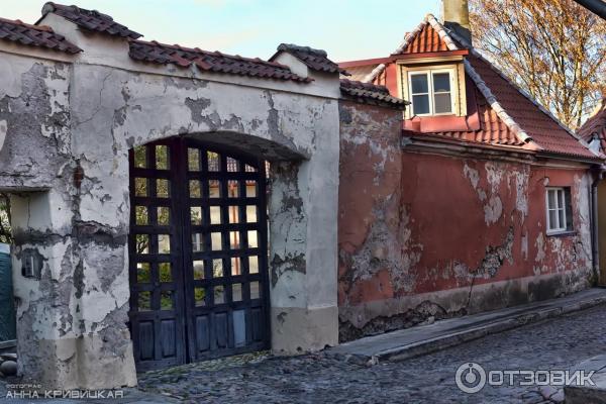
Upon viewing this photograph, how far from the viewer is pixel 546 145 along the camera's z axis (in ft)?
48.4

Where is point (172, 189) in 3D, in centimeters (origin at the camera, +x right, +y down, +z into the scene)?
(-144, -14, 833)

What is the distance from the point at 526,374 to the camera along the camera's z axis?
25.3ft

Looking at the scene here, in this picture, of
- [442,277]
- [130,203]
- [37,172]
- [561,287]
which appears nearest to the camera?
[37,172]

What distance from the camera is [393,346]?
9.02m

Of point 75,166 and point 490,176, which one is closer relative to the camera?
point 75,166

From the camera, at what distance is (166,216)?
934 centimetres

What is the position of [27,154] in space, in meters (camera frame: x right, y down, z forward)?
(-2.39, -0.42, 6.56)

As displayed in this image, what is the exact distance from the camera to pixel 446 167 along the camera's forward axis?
11.7 metres

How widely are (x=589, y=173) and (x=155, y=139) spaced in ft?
39.3

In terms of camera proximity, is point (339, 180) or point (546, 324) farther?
point (546, 324)

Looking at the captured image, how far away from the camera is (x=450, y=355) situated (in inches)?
362

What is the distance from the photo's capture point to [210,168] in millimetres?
9070

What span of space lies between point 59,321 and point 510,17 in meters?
19.1

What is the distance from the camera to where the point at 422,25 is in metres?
16.8

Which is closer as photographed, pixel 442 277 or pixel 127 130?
pixel 127 130

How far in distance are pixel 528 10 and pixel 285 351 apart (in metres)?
16.5

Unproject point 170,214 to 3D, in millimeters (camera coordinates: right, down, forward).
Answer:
(-1454, 138, 8281)

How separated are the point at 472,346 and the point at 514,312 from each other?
2.66 meters

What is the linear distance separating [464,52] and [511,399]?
10198mm

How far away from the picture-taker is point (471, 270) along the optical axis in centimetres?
1208

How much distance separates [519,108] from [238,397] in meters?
11.2

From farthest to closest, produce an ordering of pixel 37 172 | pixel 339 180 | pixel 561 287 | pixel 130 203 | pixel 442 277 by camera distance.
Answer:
1. pixel 561 287
2. pixel 442 277
3. pixel 339 180
4. pixel 130 203
5. pixel 37 172
